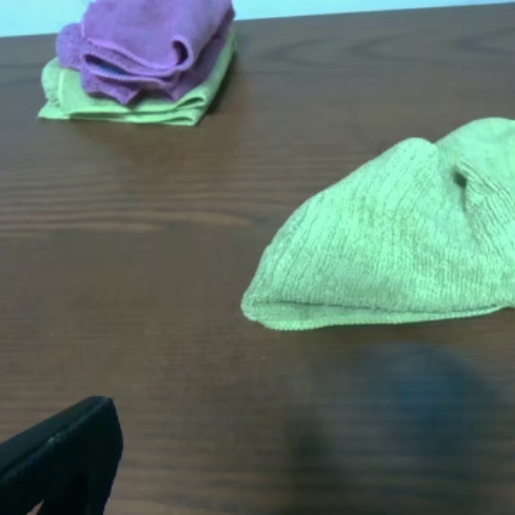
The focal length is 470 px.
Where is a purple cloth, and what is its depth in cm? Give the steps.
Location: (155, 33)
Opposite edges: (83, 38), (211, 38)
Span in the image = 211 - 83 = 128 px
True span: about 9.6 cm
Depth = focal length * true span / span in the image = 470 * 9.6 / 128 = 35.2 cm
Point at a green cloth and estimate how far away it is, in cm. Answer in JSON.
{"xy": [514, 215], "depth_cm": 27.0}
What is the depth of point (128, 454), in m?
0.216
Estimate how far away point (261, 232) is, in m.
0.311
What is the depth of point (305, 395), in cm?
23.3
